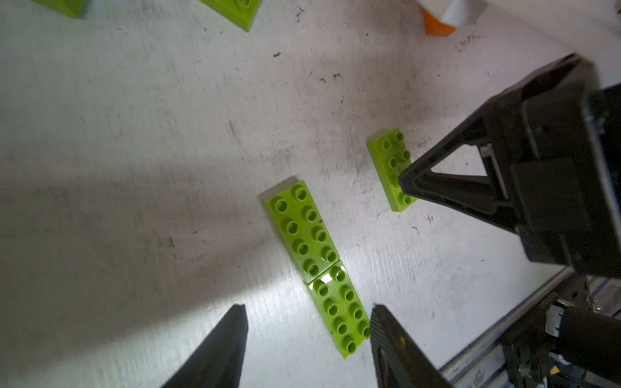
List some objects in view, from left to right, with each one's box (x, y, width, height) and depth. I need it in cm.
1. green toy brick: [266, 181, 74, 103]; 15.3 cm
2. green toy brick: [308, 261, 62, 97]; 16.2 cm
3. green toy brick: [367, 128, 50, 84]; 18.2 cm

